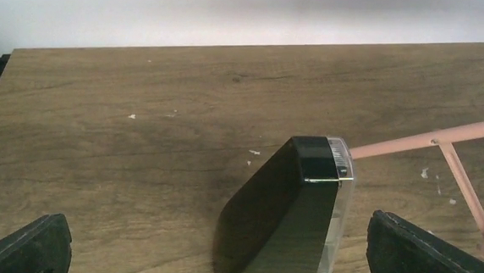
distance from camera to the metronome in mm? about 234 millimeters
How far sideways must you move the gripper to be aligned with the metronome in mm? right 44 millimeters
